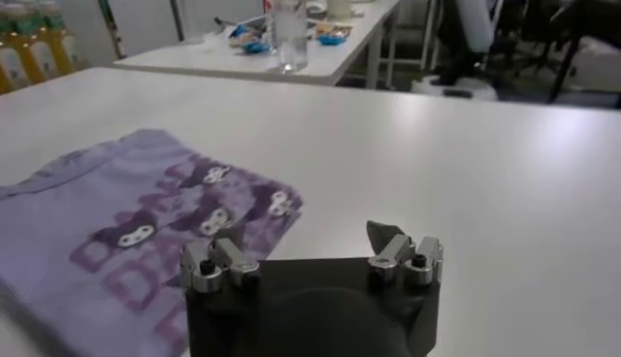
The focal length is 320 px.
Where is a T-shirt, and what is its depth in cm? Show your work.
Location: (136, 218)
Endpoints: (39, 328), (195, 152)
Size in pixels = √((195 - 39)² + (328 - 152)²) = 235 px
True size ≈ 23.8 cm
Distance from the camera = focal length × true size / size in pixels = 320 × 23.8 / 235 = 32.4 cm
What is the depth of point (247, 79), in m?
0.74
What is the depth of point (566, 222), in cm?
29.6
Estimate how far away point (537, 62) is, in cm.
323.5
